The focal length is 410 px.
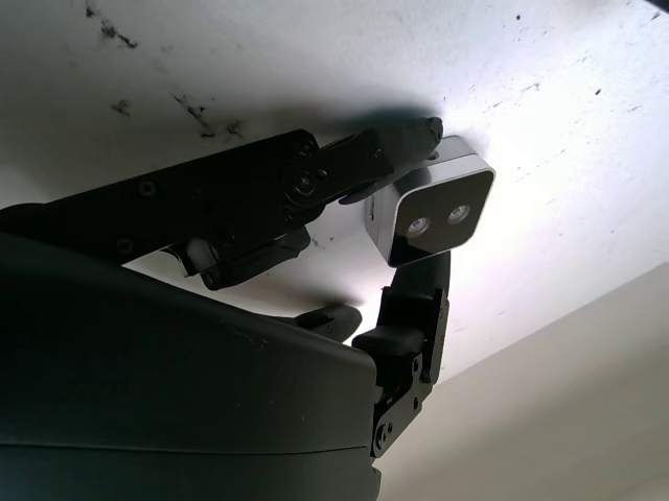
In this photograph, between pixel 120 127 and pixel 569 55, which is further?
pixel 569 55

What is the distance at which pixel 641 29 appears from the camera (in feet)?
0.496

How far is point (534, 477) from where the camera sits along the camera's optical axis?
63.5 cm

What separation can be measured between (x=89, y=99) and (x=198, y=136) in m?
0.027

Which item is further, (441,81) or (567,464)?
(567,464)

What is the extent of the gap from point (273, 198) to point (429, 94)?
75mm

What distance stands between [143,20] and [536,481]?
76.1 cm

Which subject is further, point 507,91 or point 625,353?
point 625,353

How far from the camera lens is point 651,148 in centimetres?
23.9

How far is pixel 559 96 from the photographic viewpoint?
0.537 ft

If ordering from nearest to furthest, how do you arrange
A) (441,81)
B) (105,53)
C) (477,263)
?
(105,53) → (441,81) → (477,263)

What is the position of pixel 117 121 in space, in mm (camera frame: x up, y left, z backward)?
(32, 56, -100)

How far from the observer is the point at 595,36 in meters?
0.144

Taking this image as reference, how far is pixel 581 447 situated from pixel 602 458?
0.030m

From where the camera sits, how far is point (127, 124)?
0.102 metres

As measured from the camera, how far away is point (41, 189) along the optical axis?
10.7cm

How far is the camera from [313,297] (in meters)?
0.208

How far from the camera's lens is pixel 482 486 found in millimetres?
664

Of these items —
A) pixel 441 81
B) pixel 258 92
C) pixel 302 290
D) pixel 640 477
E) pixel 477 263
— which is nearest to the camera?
pixel 258 92

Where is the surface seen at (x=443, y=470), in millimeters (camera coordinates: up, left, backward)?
(-379, -173, -707)

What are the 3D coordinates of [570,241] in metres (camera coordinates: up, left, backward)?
(0.008, -0.176, -0.318)

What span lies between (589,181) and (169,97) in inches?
9.17
